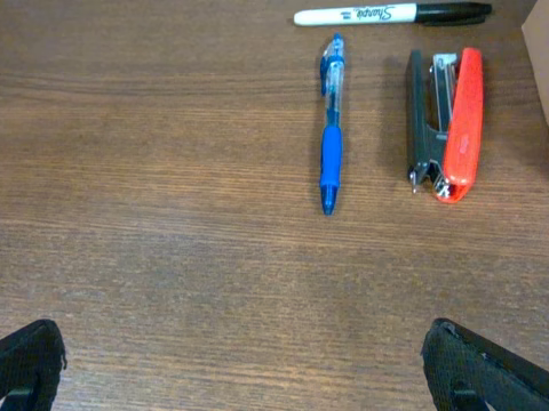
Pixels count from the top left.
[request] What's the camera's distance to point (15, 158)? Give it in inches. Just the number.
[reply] 9.6
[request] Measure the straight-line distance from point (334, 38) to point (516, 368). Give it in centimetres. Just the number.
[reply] 24.5
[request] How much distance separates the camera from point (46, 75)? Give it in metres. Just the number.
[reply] 0.282
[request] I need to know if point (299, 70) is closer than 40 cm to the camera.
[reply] Yep.
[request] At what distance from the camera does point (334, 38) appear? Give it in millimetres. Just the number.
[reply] 265
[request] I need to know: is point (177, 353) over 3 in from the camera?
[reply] Yep.
